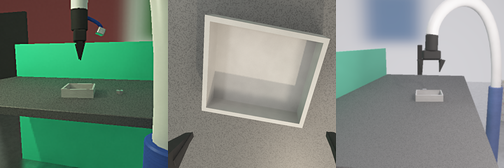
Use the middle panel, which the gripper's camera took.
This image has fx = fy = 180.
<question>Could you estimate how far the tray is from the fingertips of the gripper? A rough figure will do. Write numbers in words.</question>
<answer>fourteen centimetres</answer>
